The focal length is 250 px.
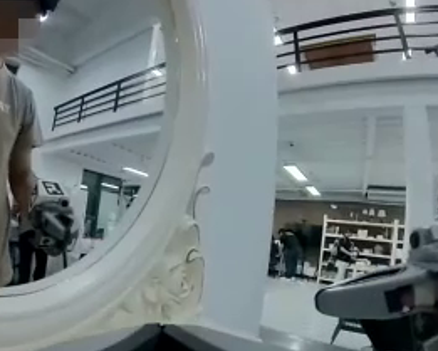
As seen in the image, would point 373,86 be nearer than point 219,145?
No

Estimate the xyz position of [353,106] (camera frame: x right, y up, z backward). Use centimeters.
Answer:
(150.8, 77.4, -277.3)

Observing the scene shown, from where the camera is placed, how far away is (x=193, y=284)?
426 millimetres

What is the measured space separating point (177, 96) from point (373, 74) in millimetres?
2928

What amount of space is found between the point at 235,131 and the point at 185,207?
0.337m

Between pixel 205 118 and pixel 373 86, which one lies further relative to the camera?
pixel 373 86

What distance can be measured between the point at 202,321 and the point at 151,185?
317mm

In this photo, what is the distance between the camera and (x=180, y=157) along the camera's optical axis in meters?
0.402

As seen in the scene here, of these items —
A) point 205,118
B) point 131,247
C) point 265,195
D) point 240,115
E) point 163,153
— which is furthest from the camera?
point 265,195

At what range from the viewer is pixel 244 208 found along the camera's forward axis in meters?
0.725

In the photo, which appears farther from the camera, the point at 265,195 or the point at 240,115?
the point at 265,195

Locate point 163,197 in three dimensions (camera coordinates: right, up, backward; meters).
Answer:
(-0.080, -0.032, -0.364)

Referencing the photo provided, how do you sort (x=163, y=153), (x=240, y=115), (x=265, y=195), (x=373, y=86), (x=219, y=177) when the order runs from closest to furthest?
(x=163, y=153) → (x=219, y=177) → (x=240, y=115) → (x=265, y=195) → (x=373, y=86)

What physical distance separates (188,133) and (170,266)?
217 millimetres

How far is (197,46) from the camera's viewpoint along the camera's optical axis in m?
0.440

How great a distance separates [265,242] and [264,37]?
81.4cm

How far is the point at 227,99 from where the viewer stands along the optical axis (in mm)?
632

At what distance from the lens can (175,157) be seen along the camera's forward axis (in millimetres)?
399

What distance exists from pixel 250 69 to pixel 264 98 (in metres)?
0.151

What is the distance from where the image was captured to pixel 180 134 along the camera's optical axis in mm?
413

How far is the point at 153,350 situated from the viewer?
0.085 meters

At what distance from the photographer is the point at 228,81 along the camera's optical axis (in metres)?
0.648

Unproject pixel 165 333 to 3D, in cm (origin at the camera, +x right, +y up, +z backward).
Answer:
(-2.0, -6.4, -8.9)
